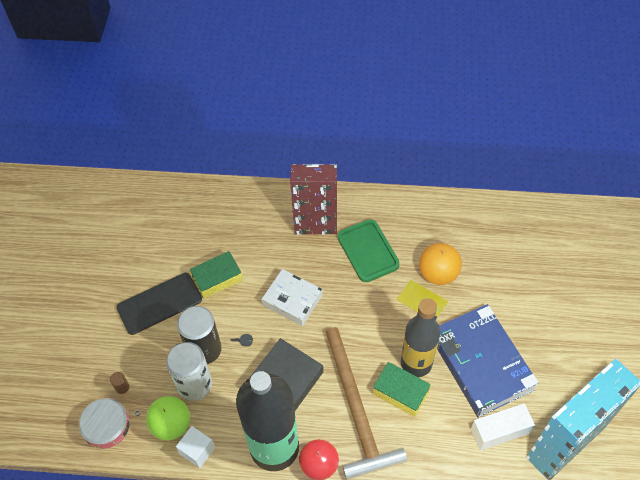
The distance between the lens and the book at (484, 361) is 1.52 m.
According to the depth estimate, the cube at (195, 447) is 1.43 m from the camera.
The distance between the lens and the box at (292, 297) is 1.60 m.
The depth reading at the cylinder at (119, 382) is 1.50 m.
